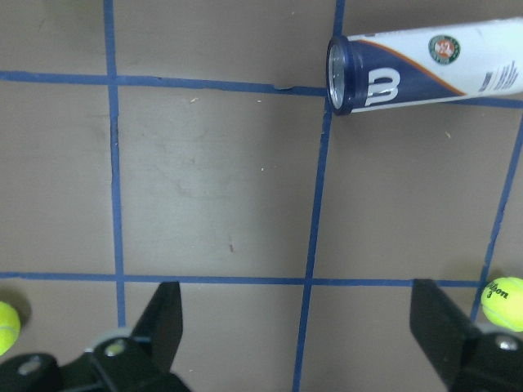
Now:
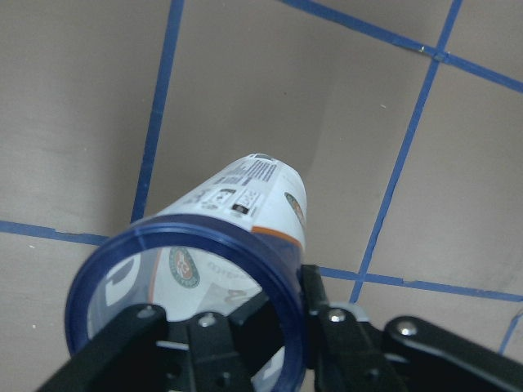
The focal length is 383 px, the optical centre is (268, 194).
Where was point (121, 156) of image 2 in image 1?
[316, 16]
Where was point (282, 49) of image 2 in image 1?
out of view
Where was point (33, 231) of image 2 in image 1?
[258, 90]
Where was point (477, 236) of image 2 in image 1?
out of view
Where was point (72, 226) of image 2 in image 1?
[285, 82]
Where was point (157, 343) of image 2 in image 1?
on the gripper
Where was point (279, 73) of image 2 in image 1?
out of view
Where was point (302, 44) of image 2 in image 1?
out of view
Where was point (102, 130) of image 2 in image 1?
out of view
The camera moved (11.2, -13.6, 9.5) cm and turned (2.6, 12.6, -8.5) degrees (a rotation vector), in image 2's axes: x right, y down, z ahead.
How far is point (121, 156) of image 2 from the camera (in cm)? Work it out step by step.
Same point in image 1: (316, 16)
Lens distortion: small
With the camera's turn undone = (316, 16) rotated by (-2.6, -12.6, 8.5) degrees = (255, 41)
Parallax in x = 255 - 121 = 134 px
Pixels from centre = 255 - 268 = -13 px
Depth = (focal length * move right - pixels from centre * move ahead) / parallax = (383 * 11.2 - (-13) * 9.5) / 134 = (4289.6 - (-123.5)) / 134 = 4413.1 / 134 = 32.9 cm
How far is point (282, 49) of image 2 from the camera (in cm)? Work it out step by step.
Same point in image 1: out of view, so can't triangulate
Estimated depth ~ 33.2 cm
